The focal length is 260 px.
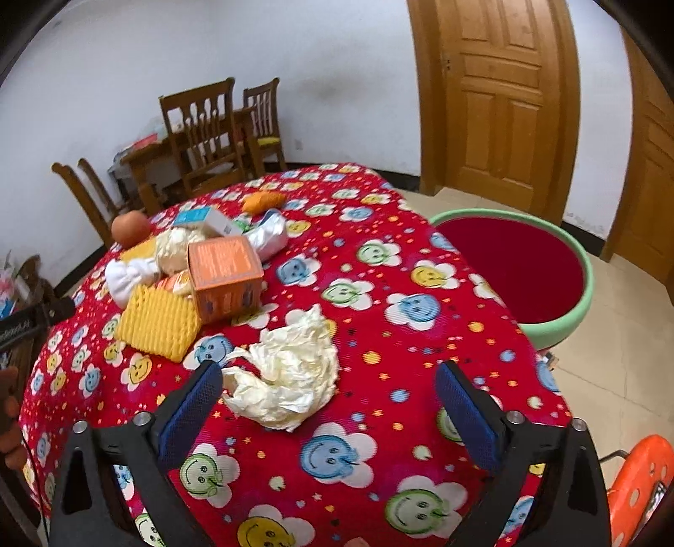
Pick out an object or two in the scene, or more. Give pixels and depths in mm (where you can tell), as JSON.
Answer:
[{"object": "orange box", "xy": [223, 274], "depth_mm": 160}, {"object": "orange stool", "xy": [640, 484]}, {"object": "foam net", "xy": [158, 322]}, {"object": "crumpled cream paper", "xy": [291, 379], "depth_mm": 112}]

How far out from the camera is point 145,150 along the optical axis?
84.9 cm

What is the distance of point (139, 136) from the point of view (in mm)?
1394

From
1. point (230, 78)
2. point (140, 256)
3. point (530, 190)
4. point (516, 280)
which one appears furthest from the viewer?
point (530, 190)

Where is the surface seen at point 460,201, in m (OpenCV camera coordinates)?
(0.862, -0.578, 1.517)

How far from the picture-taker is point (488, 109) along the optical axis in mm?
1126

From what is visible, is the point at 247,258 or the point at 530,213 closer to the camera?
the point at 247,258

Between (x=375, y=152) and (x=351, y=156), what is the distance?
0.23 m

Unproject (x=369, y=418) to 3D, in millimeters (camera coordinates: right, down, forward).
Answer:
(21, 69, 125)

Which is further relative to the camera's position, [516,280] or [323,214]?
[516,280]

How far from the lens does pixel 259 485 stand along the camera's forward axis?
9.9 centimetres

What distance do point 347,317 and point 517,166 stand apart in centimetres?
178.3

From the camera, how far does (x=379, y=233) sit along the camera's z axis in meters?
0.26

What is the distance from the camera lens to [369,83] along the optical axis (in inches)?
51.97

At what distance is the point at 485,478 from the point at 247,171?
1.75 metres

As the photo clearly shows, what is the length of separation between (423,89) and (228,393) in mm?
1719

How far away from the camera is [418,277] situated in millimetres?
202

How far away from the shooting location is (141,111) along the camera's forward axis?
1.45m
